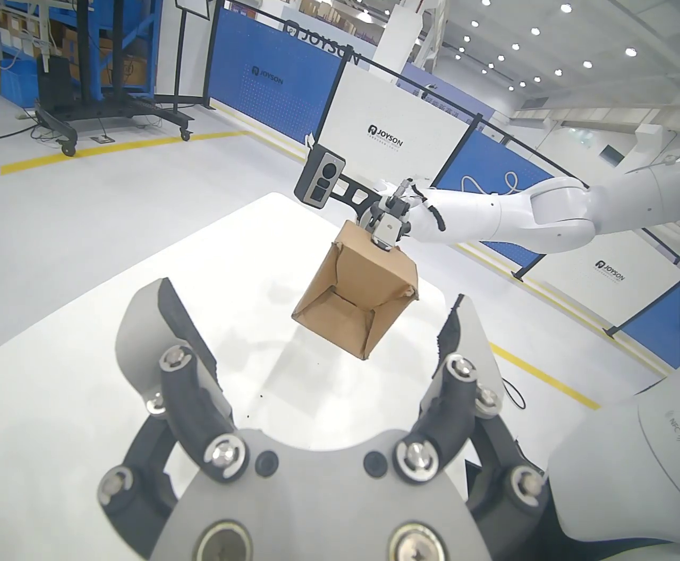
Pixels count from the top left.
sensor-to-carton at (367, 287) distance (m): 0.207
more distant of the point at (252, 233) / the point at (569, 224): point at (252, 233)
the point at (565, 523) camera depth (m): 0.329
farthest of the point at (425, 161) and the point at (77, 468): point at (425, 161)
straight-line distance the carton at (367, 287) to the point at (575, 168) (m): 6.217
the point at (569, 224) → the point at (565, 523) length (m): 0.459
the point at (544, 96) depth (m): 4.619
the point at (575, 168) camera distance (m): 4.135
